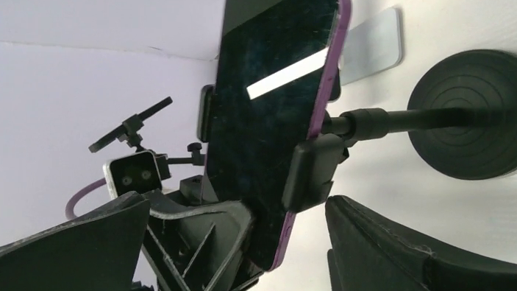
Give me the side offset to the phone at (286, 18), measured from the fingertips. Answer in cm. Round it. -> 2 centimeters to the right
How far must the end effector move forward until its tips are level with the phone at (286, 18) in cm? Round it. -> 5 centimeters
